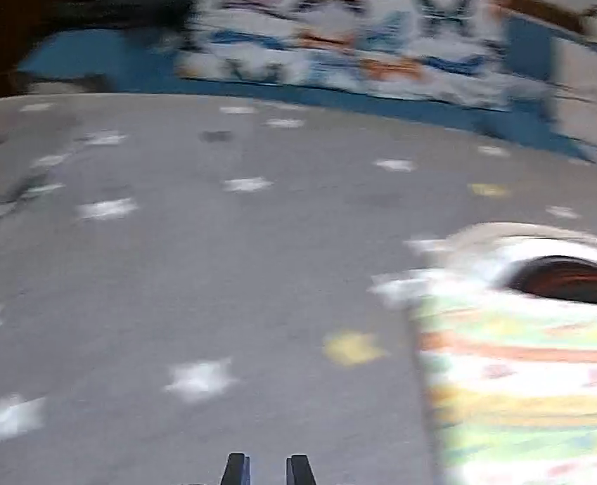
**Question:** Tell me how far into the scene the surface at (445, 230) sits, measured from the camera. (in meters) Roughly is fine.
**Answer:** 0.36m.

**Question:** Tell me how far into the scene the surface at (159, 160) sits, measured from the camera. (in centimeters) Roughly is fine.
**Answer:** 39cm.

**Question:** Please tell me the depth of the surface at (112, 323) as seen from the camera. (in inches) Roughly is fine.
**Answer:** 10in.

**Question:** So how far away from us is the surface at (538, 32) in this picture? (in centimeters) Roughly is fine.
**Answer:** 185cm.

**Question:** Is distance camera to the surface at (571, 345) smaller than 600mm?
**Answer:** Yes.

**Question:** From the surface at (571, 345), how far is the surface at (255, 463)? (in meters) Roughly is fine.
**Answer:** 0.21m.

